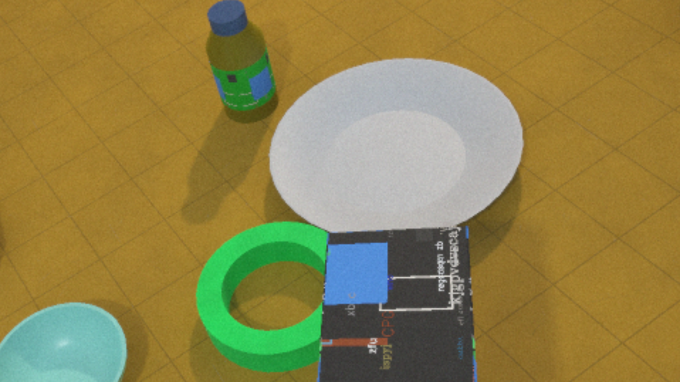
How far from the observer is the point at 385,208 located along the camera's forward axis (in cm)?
66.2

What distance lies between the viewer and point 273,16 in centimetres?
84.3

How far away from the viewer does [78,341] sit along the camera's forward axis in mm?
611

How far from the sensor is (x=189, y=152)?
2.414 feet

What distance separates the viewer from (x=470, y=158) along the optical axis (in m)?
0.682

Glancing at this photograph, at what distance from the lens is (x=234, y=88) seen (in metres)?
0.721

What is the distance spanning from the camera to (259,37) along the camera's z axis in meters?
0.707

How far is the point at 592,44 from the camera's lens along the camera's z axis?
2.479 ft

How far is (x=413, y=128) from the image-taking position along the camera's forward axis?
0.713 metres
